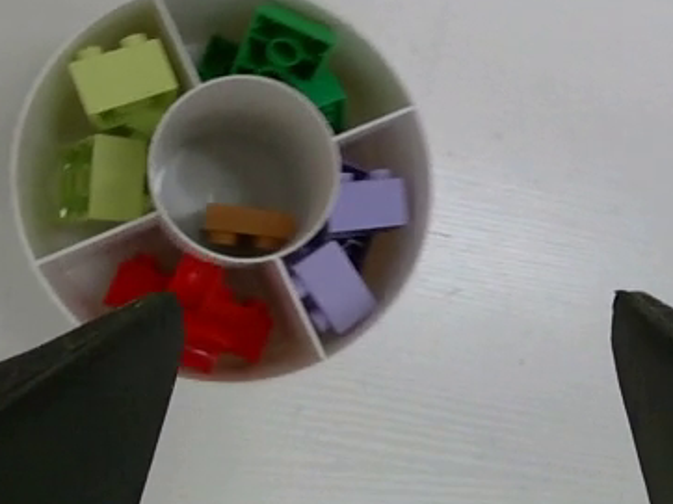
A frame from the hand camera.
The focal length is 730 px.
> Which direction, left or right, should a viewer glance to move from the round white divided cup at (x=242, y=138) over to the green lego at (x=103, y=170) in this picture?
left
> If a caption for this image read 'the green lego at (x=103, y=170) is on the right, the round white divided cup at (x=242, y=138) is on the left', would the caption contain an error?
yes
